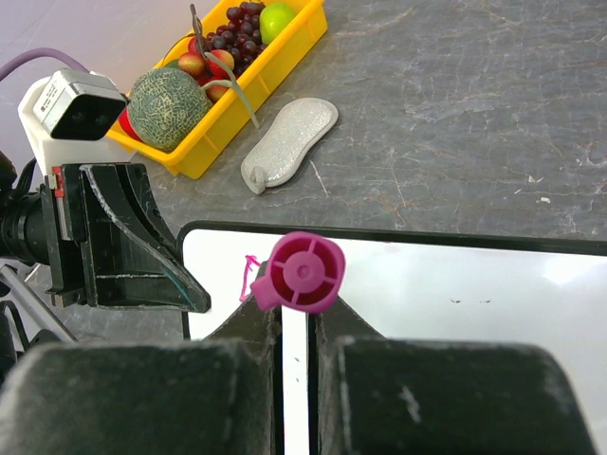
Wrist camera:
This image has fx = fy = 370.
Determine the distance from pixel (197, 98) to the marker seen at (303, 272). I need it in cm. 47.7 cm
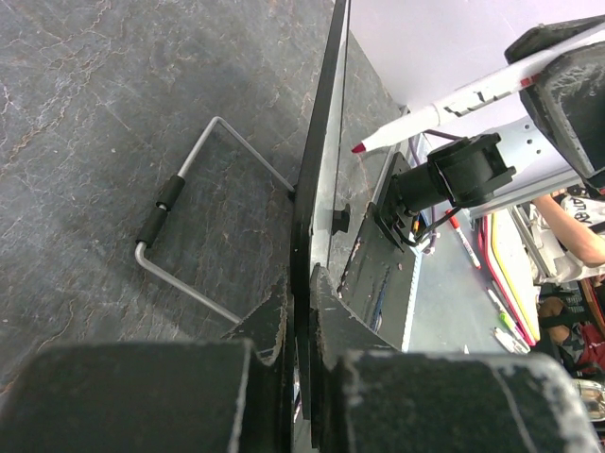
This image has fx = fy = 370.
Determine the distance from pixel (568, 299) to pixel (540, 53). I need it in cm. 428.2 cm
